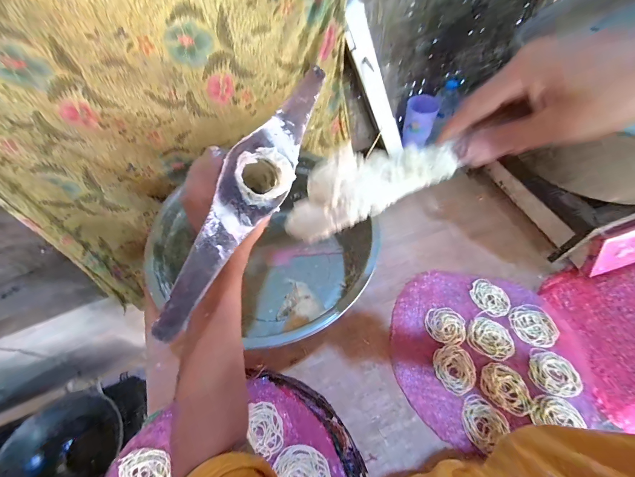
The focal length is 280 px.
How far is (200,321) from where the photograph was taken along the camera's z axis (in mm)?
295

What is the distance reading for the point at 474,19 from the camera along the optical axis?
750 mm

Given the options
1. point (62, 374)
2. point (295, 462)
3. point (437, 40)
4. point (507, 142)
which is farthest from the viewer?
point (62, 374)

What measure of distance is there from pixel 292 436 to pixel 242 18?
0.655m

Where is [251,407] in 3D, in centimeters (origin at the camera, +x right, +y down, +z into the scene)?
(-10.3, 26.4, 44.1)

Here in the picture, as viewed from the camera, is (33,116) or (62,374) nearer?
(33,116)

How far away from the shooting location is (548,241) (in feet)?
2.161

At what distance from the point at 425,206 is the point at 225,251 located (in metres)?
0.616

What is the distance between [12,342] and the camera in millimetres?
881

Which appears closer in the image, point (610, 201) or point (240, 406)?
point (240, 406)

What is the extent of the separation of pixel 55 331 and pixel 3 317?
14.0cm

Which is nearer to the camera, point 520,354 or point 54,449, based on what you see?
point 520,354

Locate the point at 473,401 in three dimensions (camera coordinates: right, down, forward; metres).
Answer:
(0.274, 0.286, 0.496)

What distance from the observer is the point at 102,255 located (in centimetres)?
71.7

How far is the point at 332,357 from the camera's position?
0.540 meters

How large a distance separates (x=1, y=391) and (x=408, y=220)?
1.551 meters

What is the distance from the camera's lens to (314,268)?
0.651 metres

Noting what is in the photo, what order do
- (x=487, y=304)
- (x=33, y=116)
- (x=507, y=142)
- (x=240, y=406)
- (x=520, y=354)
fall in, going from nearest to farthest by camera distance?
(x=507, y=142)
(x=240, y=406)
(x=33, y=116)
(x=520, y=354)
(x=487, y=304)

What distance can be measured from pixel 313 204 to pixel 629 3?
25.53 inches

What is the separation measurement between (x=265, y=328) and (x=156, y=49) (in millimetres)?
518

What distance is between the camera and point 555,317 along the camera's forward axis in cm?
55.4

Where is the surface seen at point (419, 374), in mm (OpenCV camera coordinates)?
(191, 254, 527)

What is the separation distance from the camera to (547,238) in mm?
660
